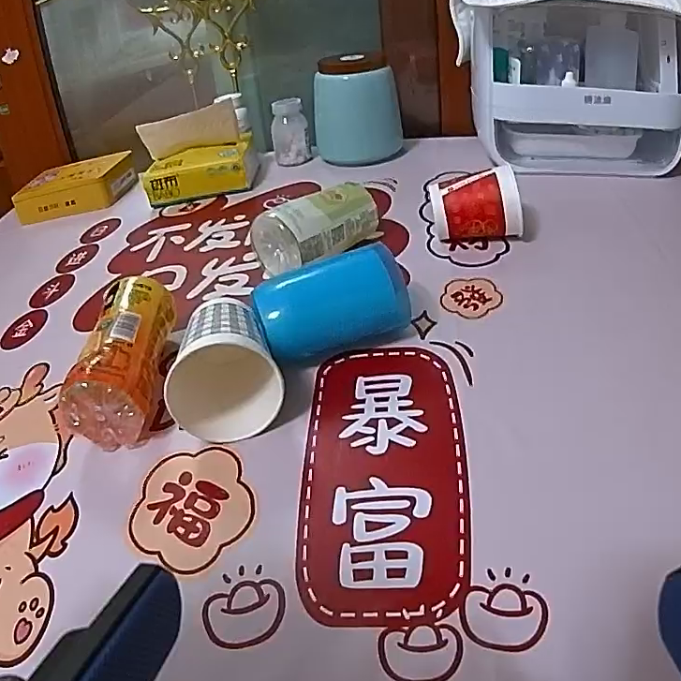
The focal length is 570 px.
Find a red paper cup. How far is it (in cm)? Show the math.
Position in the image: (475, 206)
Edges: (433, 218), (520, 199)
Apparent size = sqrt((520 - 433)^2 + (218 - 199)^2) = 89 px
Real size: about 7.9 cm
Distance = focal length * real size / apparent size = 570 * 7.9 / 89 = 50.6 cm
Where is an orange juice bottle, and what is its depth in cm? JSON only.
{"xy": [118, 357], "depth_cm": 33.2}
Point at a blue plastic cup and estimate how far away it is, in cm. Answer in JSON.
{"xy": [336, 303], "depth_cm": 37.6}
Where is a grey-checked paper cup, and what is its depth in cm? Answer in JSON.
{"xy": [226, 371], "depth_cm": 33.2}
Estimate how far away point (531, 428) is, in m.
0.351
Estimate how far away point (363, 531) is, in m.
0.303
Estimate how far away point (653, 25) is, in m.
0.497
